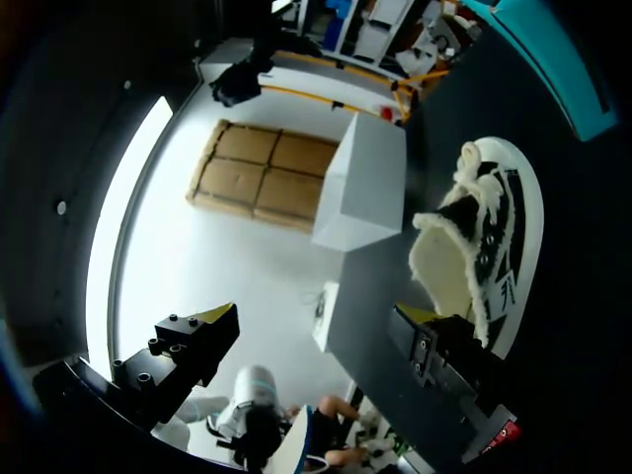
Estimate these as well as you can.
Need depth of the shoe @ (463,246) from the camera.
[A] 3.0cm
[B] 5.8cm
[C] 11.3cm
[D] 21.8cm
C
Between the spot at (324,334) and the shoe @ (463,246), what's the distance?
[A] 130.3cm
[B] 78.8cm
A
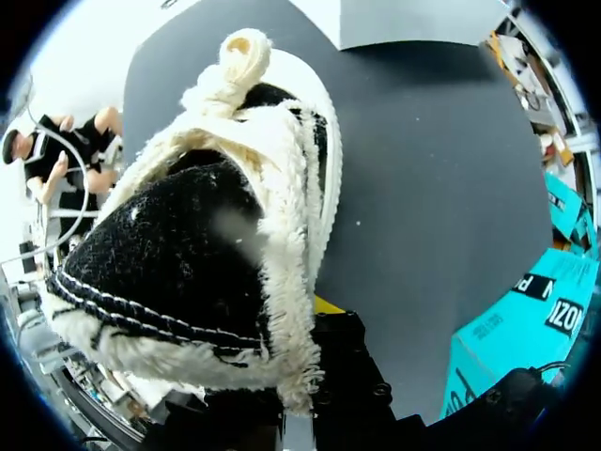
Need depth of the spot at (372,217) from the camera.
[A] 37.3cm
[B] 18.0cm
[C] 77.3cm
B
Between the spot at (400,323) and the spot at (372,217), what's the distance?
[A] 19.8cm
[B] 5.3cm
[C] 12.7cm
[D] 8.2cm
C
